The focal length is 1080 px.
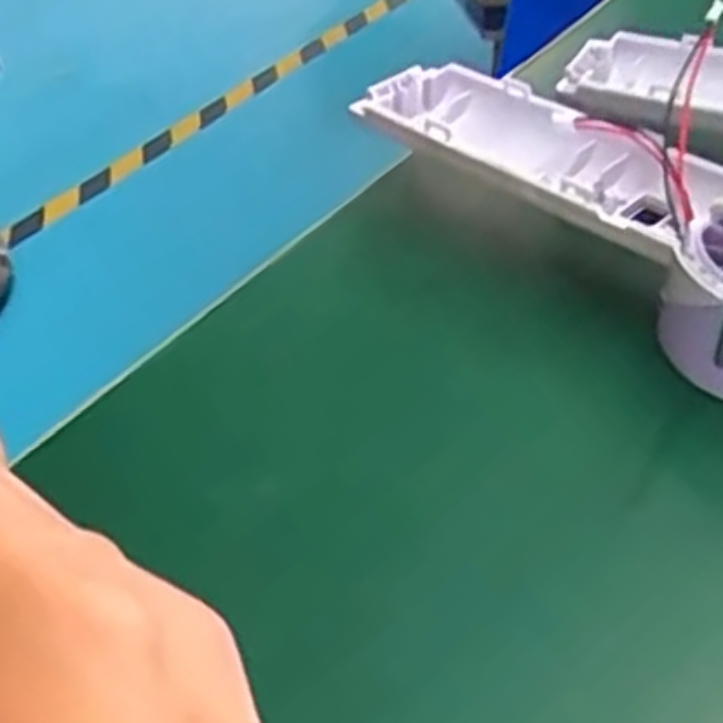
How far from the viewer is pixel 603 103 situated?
34.8 centimetres

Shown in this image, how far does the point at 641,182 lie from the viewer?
31.2cm

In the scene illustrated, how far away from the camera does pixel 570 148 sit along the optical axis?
325 mm

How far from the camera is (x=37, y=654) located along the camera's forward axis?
13.8 centimetres

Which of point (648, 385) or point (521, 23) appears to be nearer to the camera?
point (648, 385)

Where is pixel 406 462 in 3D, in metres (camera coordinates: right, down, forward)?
(0.016, 0.035, 0.374)

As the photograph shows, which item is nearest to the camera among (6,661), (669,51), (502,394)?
(6,661)

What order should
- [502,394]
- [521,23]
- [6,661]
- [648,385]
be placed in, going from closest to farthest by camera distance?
1. [6,661]
2. [648,385]
3. [502,394]
4. [521,23]

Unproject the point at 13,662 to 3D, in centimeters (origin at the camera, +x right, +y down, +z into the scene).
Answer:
(-4.4, 3.8, 13.8)

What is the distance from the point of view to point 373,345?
0.379 meters

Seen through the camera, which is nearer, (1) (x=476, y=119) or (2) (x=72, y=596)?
(2) (x=72, y=596)

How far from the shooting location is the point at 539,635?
35.4 cm

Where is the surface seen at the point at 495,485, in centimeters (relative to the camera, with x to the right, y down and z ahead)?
(4.4, 4.0, 34.8)

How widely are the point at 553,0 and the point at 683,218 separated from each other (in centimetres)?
88.8

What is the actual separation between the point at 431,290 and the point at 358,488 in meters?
0.082

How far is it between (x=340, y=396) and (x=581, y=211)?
0.405 feet

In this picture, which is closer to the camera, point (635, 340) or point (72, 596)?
point (72, 596)

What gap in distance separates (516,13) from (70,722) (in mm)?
1157

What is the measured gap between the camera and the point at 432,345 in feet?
1.184

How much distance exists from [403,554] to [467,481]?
0.043 meters

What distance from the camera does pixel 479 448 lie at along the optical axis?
350 mm

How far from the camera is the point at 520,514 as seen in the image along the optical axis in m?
0.341

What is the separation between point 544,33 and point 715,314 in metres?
0.917
